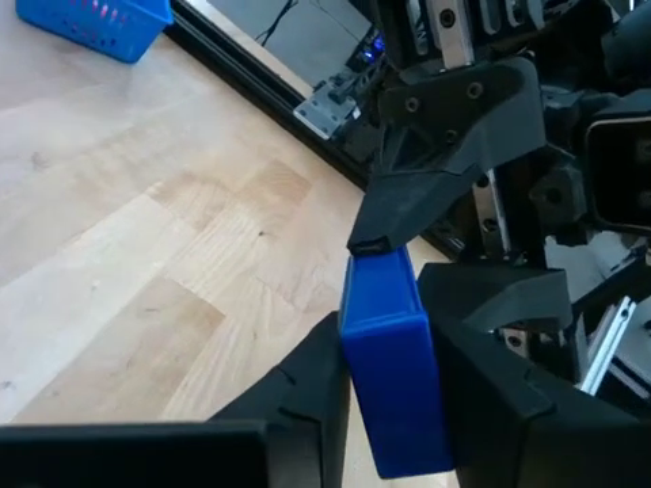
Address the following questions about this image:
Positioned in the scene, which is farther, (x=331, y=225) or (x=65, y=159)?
(x=331, y=225)

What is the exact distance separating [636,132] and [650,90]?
0.025 m

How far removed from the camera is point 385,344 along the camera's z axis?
3.08 inches

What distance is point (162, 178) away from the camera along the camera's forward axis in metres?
0.325

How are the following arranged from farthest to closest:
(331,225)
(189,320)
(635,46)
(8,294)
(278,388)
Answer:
(331,225) > (189,320) > (8,294) > (635,46) > (278,388)

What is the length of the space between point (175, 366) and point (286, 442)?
0.686 feet

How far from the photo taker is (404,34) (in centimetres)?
16.9

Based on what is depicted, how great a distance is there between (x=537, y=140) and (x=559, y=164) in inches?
1.14

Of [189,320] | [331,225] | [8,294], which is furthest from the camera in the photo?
[331,225]

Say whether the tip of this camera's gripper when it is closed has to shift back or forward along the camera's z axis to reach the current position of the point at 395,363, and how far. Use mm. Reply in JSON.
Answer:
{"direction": "back", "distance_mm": 30}

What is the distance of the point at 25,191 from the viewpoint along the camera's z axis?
25.2 centimetres

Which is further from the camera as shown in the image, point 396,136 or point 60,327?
point 60,327

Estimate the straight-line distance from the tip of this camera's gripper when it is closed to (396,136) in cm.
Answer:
7.9

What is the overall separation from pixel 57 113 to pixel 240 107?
7.75 inches

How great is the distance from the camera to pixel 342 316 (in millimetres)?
86

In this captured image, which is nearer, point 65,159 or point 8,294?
point 8,294

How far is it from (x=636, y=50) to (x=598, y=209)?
81 millimetres

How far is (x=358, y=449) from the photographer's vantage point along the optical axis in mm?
266

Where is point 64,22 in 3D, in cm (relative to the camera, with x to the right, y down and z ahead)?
(-20.8, -17.7, 35.9)

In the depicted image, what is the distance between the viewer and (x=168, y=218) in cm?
30.3

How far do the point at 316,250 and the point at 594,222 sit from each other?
0.795 feet

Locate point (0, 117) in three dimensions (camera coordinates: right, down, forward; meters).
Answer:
(-0.199, -0.078, 0.277)

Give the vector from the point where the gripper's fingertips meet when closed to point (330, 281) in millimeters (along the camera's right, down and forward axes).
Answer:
(-11, 10, 253)

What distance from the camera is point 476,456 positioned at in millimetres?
74

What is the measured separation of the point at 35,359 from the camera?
0.197 metres

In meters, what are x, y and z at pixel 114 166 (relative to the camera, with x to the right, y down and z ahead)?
(-0.144, -0.053, 0.306)

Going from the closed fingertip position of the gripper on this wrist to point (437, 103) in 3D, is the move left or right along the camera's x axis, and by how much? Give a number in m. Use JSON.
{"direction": "right", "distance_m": 0.025}
